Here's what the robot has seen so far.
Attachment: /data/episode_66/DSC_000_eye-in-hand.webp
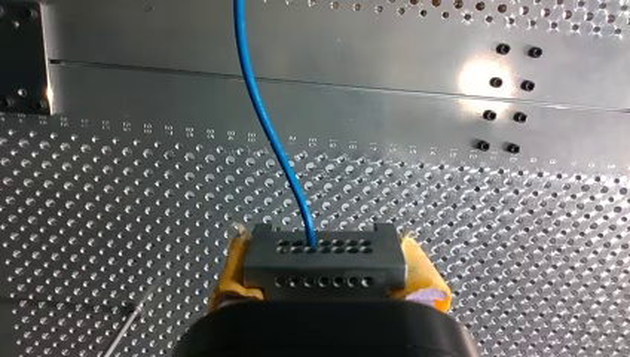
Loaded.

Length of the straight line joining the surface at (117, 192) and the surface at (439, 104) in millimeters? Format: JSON {"estimate_mm": 329}
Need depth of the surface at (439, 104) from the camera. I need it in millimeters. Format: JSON {"estimate_mm": 429}
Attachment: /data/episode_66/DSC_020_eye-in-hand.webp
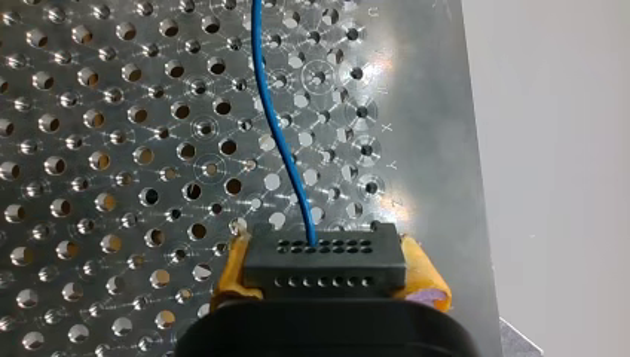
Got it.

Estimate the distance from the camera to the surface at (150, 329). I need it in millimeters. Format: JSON {"estimate_mm": 217}
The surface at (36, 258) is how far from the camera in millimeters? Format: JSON {"estimate_mm": 210}
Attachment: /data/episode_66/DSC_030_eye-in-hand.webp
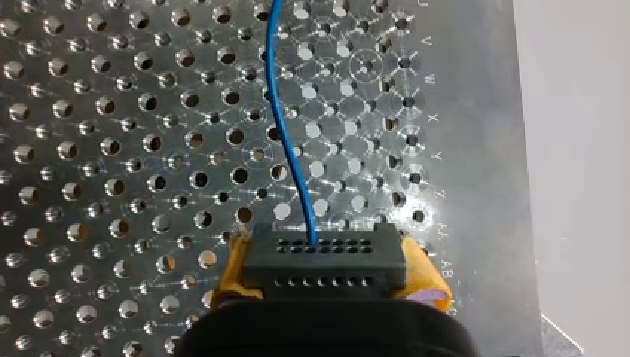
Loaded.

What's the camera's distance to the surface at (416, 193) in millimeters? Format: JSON {"estimate_mm": 234}
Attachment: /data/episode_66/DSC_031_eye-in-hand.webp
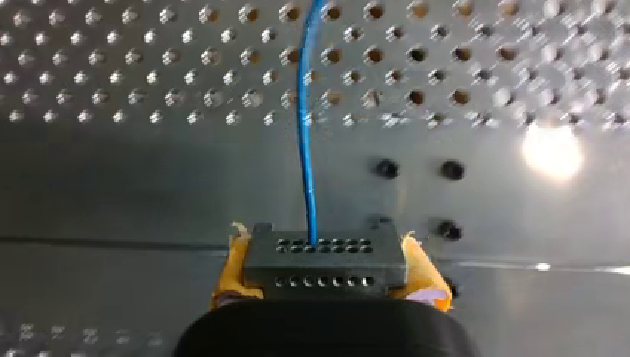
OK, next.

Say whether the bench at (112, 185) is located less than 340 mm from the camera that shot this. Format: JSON {"estimate": true}
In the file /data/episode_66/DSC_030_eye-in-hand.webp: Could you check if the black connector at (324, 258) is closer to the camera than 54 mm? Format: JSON {"estimate": false}
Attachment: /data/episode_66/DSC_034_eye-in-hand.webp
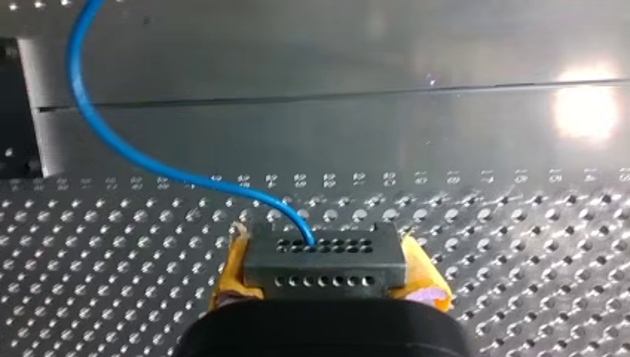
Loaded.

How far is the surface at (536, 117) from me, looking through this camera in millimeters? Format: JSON {"estimate_mm": 270}
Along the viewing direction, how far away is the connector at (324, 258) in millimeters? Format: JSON {"estimate_mm": 118}
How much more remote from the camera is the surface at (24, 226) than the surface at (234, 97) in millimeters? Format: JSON {"estimate_mm": 49}
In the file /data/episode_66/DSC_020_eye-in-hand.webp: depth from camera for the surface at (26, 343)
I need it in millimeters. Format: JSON {"estimate_mm": 209}
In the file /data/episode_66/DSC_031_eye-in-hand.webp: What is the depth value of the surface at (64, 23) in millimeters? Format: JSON {"estimate_mm": 229}
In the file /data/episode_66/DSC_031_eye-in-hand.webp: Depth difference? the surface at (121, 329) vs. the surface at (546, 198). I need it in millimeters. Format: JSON {"estimate_mm": 40}
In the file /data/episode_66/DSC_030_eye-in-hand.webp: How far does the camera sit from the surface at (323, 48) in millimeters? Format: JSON {"estimate_mm": 228}
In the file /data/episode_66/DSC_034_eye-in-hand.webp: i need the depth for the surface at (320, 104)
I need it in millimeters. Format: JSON {"estimate_mm": 288}
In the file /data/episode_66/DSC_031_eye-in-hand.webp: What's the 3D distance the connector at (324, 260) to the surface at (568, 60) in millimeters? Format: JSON {"estimate_mm": 160}
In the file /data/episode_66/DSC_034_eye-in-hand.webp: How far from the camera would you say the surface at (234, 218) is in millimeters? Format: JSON {"estimate_mm": 316}
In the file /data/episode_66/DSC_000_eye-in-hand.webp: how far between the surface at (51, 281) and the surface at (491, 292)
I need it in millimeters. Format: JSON {"estimate_mm": 478}
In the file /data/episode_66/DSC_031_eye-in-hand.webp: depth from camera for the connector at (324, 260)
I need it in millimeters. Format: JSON {"estimate_mm": 115}
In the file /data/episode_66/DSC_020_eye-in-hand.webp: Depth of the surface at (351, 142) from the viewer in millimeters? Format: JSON {"estimate_mm": 232}
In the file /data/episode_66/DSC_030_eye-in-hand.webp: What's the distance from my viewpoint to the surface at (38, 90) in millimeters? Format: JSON {"estimate_mm": 216}
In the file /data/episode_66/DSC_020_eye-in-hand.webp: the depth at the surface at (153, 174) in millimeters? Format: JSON {"estimate_mm": 217}
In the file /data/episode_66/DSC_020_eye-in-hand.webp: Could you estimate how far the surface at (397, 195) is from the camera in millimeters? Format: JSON {"estimate_mm": 235}
